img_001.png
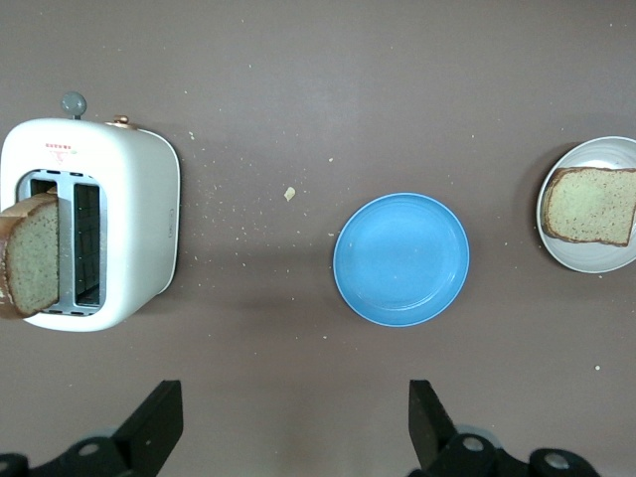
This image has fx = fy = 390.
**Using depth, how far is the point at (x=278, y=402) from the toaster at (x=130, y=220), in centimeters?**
38 cm

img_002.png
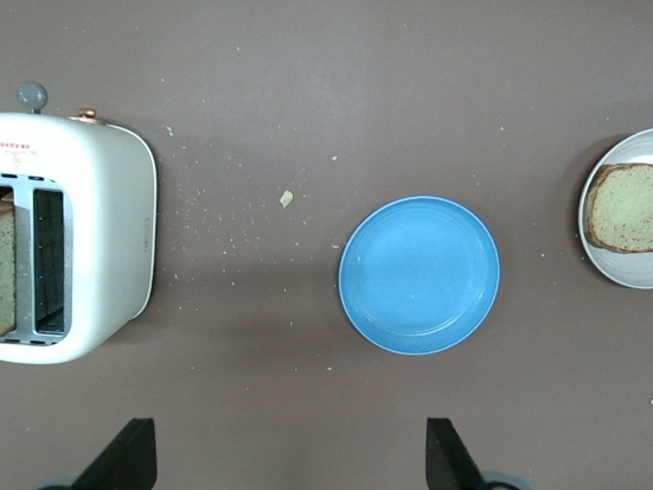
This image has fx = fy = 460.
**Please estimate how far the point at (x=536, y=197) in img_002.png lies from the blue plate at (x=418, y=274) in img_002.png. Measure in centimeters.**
18 cm

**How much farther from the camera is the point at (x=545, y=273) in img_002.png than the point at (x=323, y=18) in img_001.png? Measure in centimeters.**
8 cm

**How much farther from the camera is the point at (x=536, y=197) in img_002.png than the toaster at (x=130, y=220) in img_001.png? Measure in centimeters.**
18 cm

